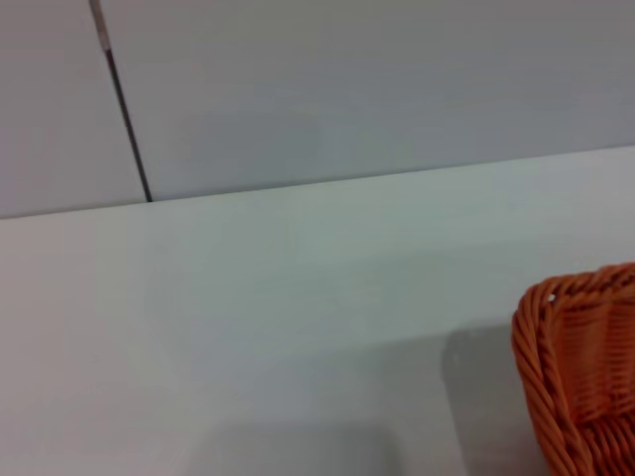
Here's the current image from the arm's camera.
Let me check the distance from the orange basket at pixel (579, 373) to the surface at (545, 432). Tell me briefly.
~3.6 inches
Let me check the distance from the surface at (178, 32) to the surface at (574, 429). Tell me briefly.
~11.4 inches
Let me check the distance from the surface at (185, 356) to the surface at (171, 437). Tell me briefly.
~1.9 inches
